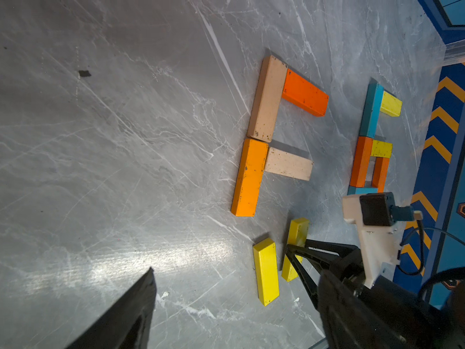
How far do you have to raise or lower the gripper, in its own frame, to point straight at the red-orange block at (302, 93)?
Up 0.058 m
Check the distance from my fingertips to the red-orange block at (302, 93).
Approximately 0.233 m
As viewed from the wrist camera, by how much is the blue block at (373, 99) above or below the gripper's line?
Up 0.037 m
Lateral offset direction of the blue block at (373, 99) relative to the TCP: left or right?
Right
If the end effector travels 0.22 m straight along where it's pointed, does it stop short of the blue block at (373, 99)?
Yes
